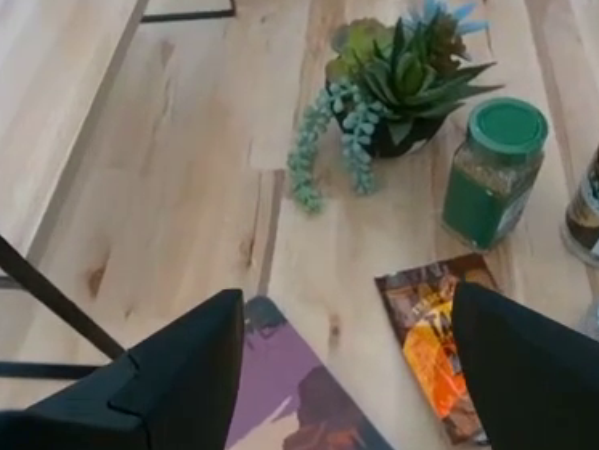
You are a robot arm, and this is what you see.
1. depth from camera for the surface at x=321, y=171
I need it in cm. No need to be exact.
Approximately 44cm
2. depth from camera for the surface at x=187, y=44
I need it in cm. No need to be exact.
Approximately 55cm
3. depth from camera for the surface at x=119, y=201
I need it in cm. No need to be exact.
Approximately 44cm
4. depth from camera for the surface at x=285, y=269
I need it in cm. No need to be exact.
Approximately 39cm
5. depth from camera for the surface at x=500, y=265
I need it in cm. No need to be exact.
Approximately 37cm
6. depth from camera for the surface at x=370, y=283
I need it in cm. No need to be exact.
Approximately 37cm
